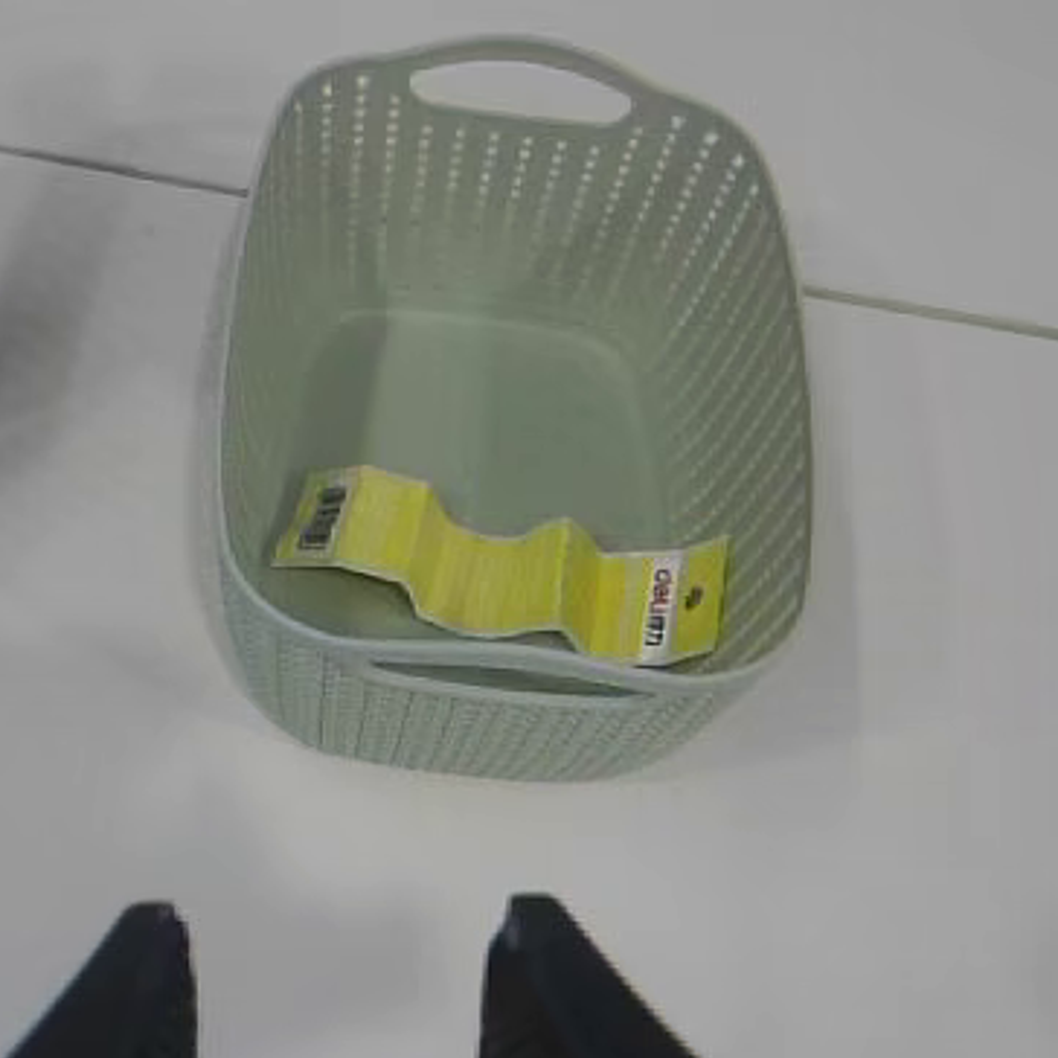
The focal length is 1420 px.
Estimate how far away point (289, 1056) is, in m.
0.37
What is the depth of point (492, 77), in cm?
57.0
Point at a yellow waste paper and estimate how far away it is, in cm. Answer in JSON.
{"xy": [635, 608], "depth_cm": 43.4}
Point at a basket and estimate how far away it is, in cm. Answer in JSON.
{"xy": [536, 318], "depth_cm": 50.0}
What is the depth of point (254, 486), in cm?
44.1
